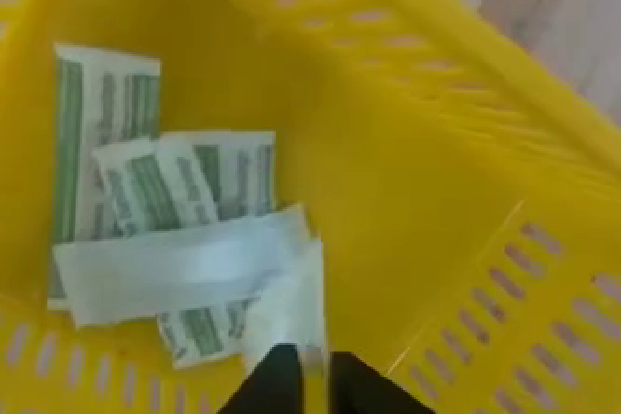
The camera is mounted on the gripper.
In relation to the packets @ 153,193, is the yellow basket @ 364,181 right or left in the image?
right
Moving the gripper 90 mm ahead, are its fingertips carried past the yellow basket @ 364,181?
yes
